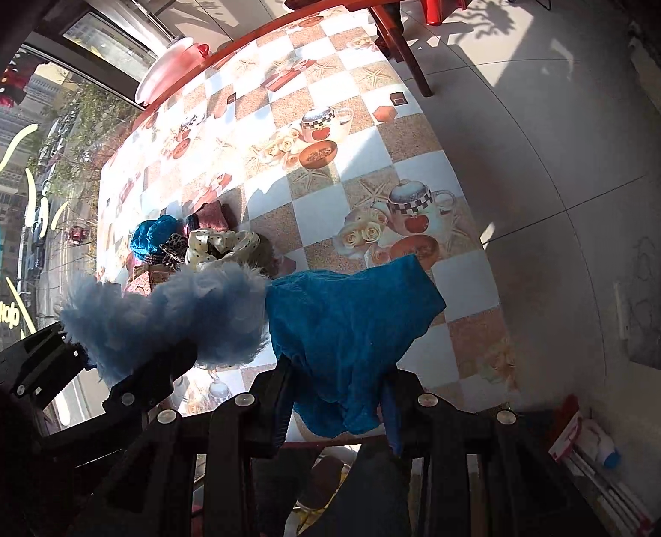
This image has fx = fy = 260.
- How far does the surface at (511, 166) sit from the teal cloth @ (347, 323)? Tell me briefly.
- About 985 mm apart.
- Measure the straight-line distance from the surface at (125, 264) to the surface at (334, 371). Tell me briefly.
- Straight line: 559 mm.
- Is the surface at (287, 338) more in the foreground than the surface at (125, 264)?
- Yes.
